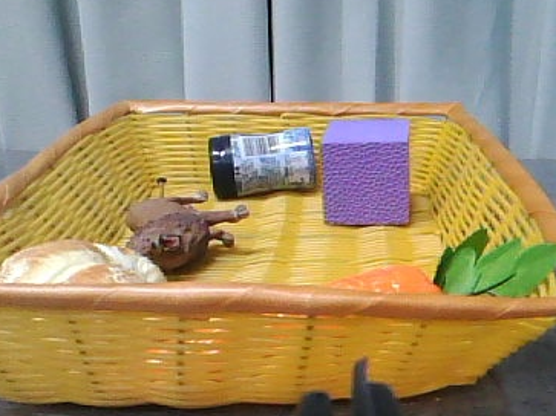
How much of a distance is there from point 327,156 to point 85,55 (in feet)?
1.197

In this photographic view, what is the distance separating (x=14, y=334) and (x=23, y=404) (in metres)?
0.072

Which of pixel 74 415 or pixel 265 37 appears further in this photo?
pixel 265 37

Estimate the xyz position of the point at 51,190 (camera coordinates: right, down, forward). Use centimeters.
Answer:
(-13.9, -1.0, 48.1)

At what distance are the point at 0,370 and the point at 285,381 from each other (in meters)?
0.106

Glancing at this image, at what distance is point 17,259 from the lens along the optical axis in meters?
0.325

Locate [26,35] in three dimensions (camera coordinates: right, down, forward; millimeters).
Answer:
(-244, -167, 770)

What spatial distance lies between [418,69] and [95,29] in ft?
1.043

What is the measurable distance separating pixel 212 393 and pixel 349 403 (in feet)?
0.197

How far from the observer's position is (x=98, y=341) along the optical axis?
27.1cm

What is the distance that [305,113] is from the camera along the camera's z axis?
619 mm

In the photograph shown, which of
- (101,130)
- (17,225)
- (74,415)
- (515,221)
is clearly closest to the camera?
(74,415)

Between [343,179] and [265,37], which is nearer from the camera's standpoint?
[343,179]

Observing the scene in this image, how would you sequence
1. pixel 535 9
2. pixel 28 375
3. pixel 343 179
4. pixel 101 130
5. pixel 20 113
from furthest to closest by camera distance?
pixel 20 113 → pixel 535 9 → pixel 101 130 → pixel 343 179 → pixel 28 375

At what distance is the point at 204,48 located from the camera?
2.486 feet

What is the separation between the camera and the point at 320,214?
21.58 inches

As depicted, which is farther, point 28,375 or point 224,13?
point 224,13

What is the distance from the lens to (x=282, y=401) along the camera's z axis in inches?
11.77

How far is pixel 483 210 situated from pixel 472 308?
0.183 metres

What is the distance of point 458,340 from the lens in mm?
269

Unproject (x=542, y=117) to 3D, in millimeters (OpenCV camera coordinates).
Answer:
(263, -91, 738)

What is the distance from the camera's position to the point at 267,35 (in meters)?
0.746

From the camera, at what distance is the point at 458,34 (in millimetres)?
730
